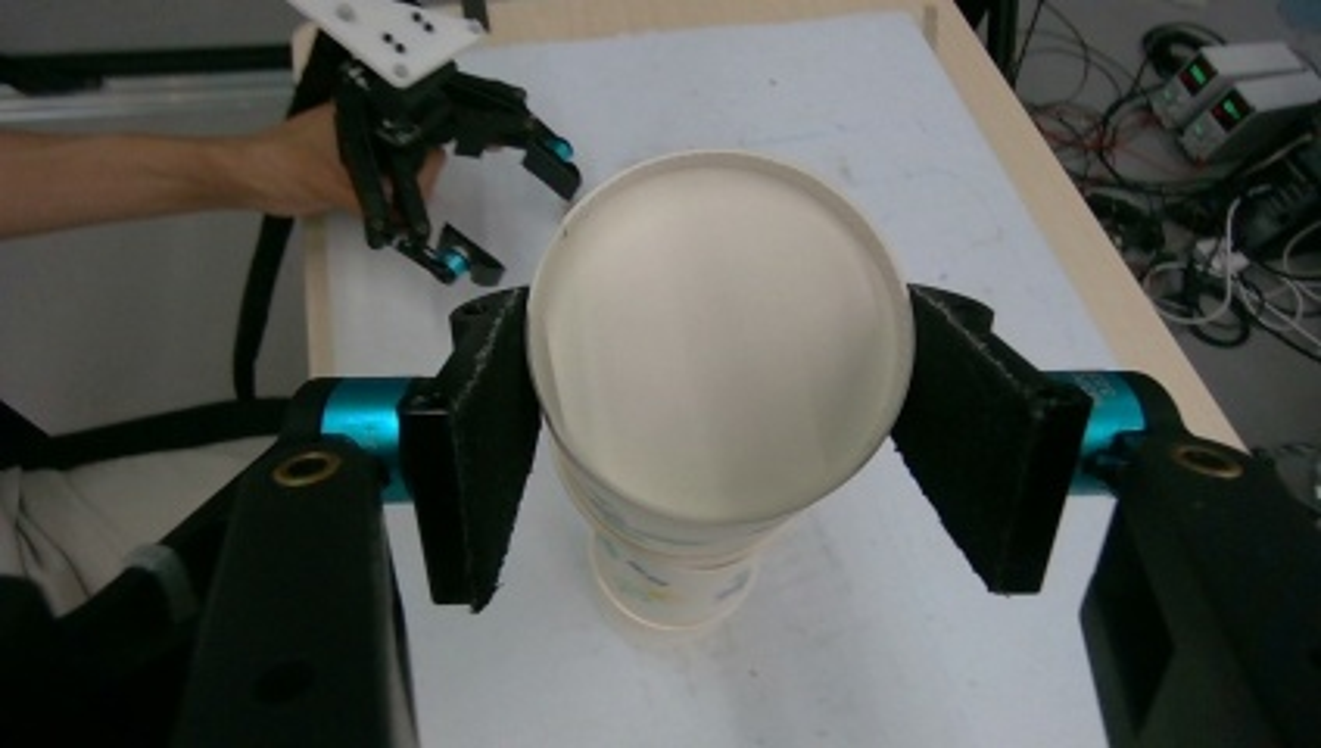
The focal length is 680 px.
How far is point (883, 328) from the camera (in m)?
0.098
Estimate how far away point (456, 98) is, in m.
0.388
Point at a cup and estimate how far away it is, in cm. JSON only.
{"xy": [721, 313], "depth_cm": 10.0}
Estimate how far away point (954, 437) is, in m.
0.090
